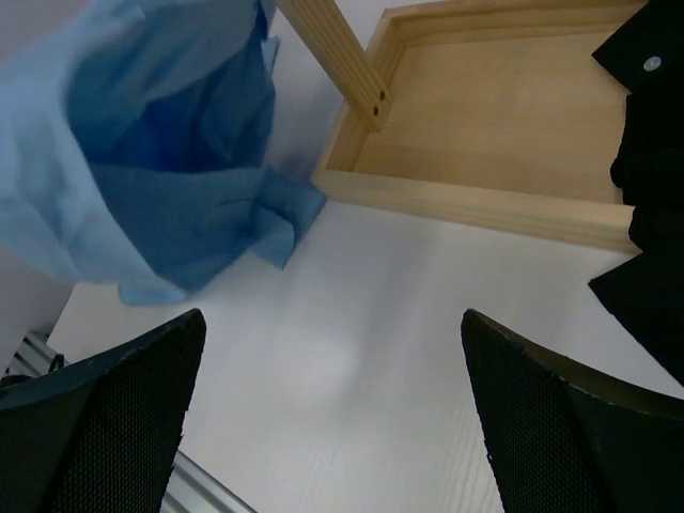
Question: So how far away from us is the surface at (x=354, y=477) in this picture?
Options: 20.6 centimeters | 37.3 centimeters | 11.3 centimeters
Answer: 37.3 centimeters

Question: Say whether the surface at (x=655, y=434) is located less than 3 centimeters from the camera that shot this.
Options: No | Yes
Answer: No

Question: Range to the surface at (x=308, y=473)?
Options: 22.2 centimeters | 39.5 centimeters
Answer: 39.5 centimeters

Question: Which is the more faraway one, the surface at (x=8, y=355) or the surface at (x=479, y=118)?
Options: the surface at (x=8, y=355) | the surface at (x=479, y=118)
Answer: the surface at (x=8, y=355)

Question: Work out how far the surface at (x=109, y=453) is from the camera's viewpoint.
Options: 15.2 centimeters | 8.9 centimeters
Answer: 8.9 centimeters

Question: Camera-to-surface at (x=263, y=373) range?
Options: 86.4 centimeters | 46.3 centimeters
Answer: 46.3 centimeters

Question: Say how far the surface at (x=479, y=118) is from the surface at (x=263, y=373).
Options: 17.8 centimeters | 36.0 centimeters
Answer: 36.0 centimeters

